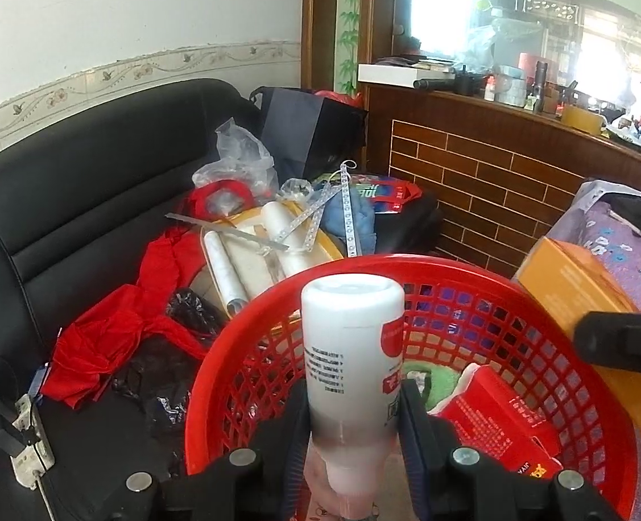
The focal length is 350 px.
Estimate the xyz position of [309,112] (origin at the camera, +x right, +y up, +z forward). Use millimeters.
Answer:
(-36, 403, 888)

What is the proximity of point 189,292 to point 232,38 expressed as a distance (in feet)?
3.29

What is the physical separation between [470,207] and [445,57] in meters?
0.53

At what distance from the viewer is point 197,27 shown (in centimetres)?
96.5

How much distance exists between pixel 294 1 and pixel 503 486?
163.7cm

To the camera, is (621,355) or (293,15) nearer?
(621,355)

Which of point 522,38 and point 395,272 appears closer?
point 395,272

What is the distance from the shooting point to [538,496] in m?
0.05

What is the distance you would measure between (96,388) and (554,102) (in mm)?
1232

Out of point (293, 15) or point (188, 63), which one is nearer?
point (188, 63)

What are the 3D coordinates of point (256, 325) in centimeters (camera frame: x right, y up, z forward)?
(-3.1, -3.1, 16.5)

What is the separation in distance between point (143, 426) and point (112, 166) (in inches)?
23.90

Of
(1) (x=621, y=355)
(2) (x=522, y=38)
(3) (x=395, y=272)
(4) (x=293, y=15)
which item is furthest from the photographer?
(4) (x=293, y=15)

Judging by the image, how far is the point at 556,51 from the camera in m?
0.70

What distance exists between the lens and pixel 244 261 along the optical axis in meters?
0.69

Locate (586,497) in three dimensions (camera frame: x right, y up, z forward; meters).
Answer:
(0.055, -0.049, 0.044)

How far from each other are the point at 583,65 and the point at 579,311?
1018 mm

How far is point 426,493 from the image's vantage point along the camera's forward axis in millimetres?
63

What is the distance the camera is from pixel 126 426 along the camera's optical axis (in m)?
0.47

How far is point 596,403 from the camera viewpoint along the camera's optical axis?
12.5 centimetres

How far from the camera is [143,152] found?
79.1 centimetres

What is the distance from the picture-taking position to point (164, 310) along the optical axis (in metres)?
0.68

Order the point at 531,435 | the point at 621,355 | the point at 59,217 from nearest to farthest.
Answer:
the point at 621,355 → the point at 531,435 → the point at 59,217
